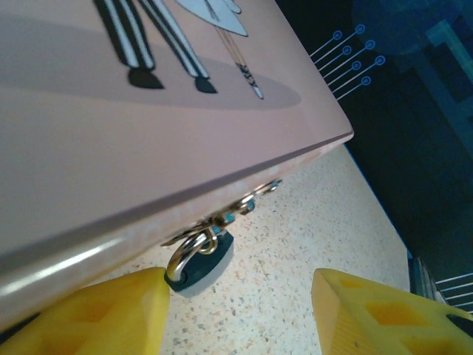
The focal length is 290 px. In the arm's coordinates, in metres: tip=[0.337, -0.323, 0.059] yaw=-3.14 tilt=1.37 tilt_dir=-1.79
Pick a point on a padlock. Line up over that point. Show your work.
Padlock: at (198, 257)
Going straight down, the gripper lands at: (156, 317)
Gap right in the picture ≈ -0.014 m, ignoring height (the point only appears right of the landing spot because of the viewpoint)
Gap up in the picture ≈ 0.005 m
Picture right, in the arm's axes = (cos(yaw), sin(yaw)) = (cos(-3.14), sin(-3.14)) = (-1.000, -0.002)
Picture up, in the arm's axes = (-sin(yaw), cos(yaw)) = (0.002, -1.000)
Move = gap right × picture right + gap up × picture up = -0.014 × (-1.000, -0.002) + 0.005 × (0.002, -1.000) = (0.014, -0.005) m
New position = tip + move = (0.337, -0.323) + (0.014, -0.005) = (0.351, -0.328) m
Distance to move = √(0.014² + (-0.005)²) = 0.015 m
Lined up before moving (within 0.02 m)? 0.015 < 0.02, so yes
